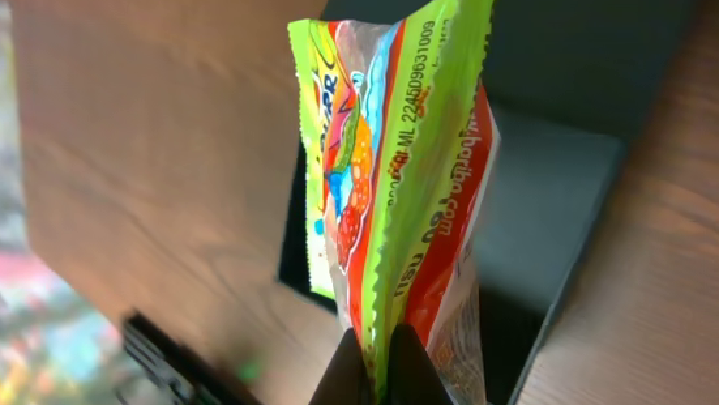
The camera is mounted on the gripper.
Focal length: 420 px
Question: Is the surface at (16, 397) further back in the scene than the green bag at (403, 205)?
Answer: yep

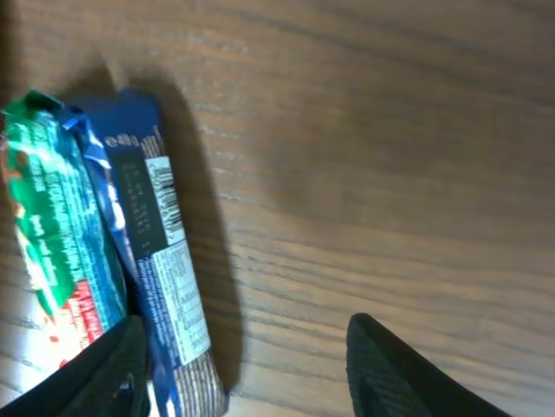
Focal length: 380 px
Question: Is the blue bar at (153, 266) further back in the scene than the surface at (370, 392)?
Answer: yep

